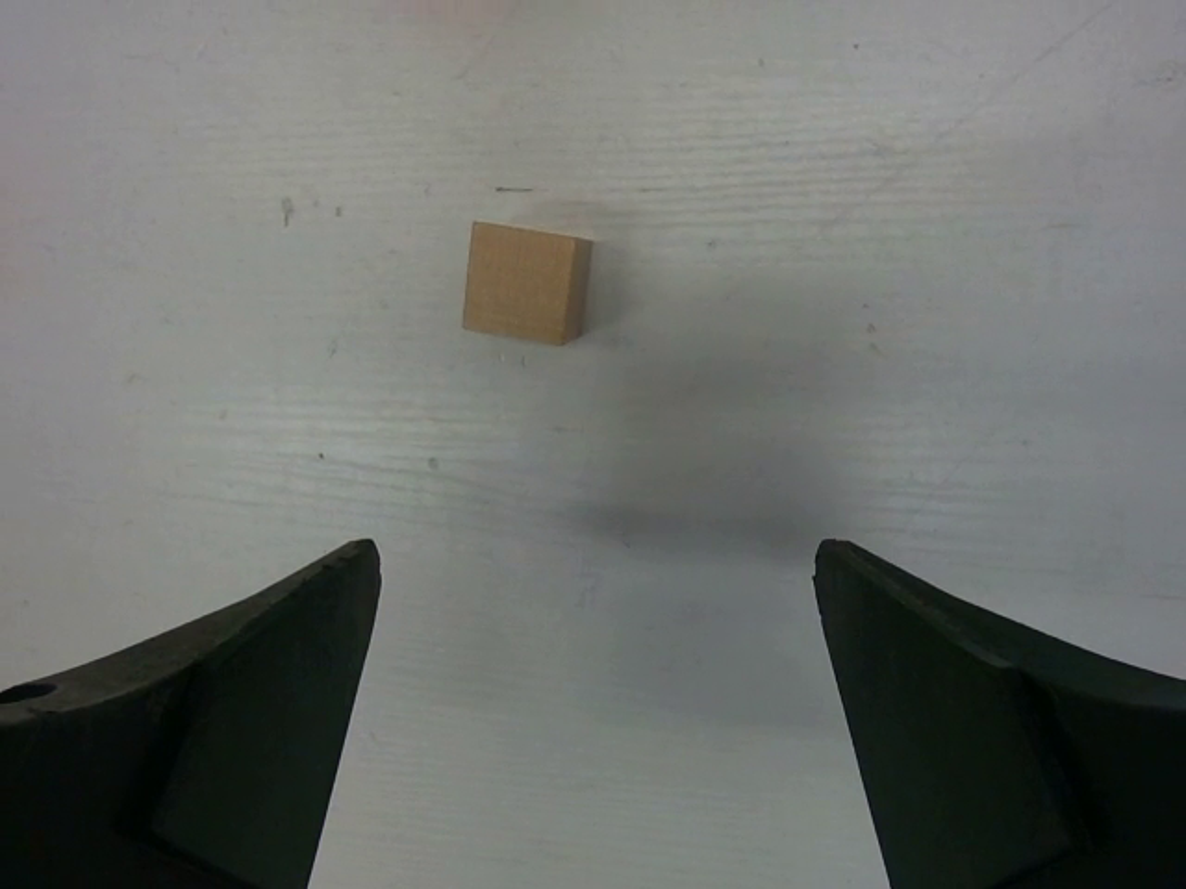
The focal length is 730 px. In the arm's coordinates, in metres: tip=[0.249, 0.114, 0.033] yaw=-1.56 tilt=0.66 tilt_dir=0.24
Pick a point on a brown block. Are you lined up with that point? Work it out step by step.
Brown block: at (529, 276)
Where the gripper would land if lowered vertically: (634, 480)
Offset right in the picture: about -0.020 m
Offset up in the picture: about 0.053 m
Picture right, in the arm's axes = (cos(yaw), sin(yaw)) = (cos(-1.56), sin(-1.56)) = (0.011, -1.000)
Picture up, in the arm's axes = (-sin(yaw), cos(yaw)) = (1.000, 0.011)
Move = offset right * picture right + offset up * picture up = -0.020 * (0.011, -1.000) + 0.053 * (1.000, 0.011) = (0.053, 0.021) m
Goal = tip + move = (0.249, 0.114) + (0.053, 0.021) = (0.302, 0.135) m
Distance to move = sqrt(0.053^2 + 0.021^2) = 0.057 m
Lined up (within 0.02 m)? 0.057 >= 0.02, so no
